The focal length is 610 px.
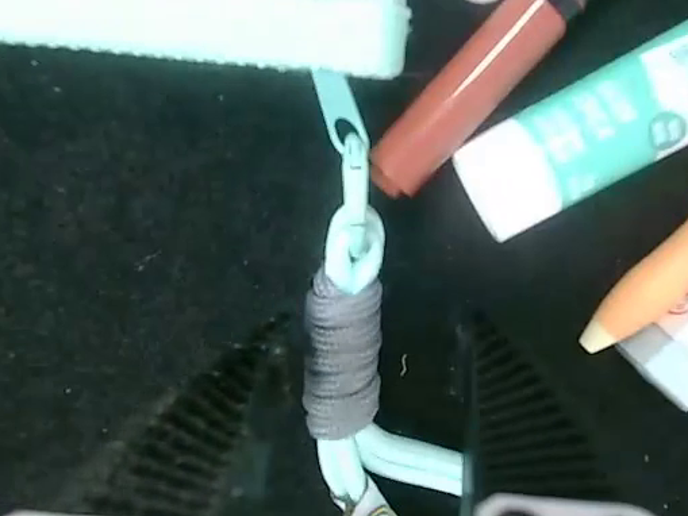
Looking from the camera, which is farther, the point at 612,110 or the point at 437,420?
the point at 437,420

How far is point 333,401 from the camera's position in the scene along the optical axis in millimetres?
123

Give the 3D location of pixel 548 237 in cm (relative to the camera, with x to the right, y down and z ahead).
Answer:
(4.3, -0.4, 12.9)

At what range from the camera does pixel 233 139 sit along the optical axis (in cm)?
12.2

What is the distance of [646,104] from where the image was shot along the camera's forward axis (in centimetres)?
10.4

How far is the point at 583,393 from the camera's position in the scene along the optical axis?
0.466 ft

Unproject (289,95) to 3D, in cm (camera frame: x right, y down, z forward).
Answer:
(-1.0, -3.2, 11.8)

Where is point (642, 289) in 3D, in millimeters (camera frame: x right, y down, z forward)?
(62, 7, 126)

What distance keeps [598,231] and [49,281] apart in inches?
4.60

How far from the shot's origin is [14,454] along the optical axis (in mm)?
147

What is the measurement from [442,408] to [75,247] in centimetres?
8.9

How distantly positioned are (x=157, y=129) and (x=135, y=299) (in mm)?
38

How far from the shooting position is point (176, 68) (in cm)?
11.7

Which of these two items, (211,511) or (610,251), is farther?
(610,251)

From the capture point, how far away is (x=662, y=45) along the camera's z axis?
0.340 ft

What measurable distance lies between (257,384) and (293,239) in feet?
0.11

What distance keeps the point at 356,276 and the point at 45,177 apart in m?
0.07

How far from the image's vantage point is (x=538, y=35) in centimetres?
10.5

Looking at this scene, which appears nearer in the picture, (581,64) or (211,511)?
(211,511)

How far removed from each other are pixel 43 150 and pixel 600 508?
4.54 inches

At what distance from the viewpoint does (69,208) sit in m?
0.13
